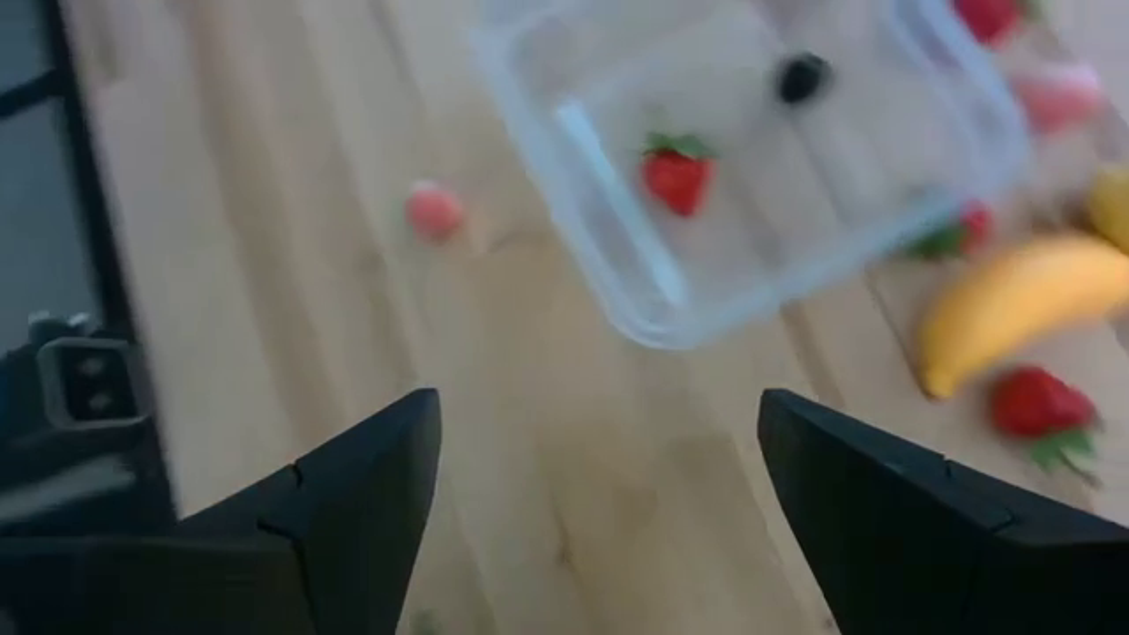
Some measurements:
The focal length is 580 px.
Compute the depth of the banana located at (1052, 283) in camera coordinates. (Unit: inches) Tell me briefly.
Looking through the camera, the banana located at (1052, 283) is about 9.2 in away.
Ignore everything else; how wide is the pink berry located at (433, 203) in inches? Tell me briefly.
The true width of the pink berry located at (433, 203) is 1.1 in.
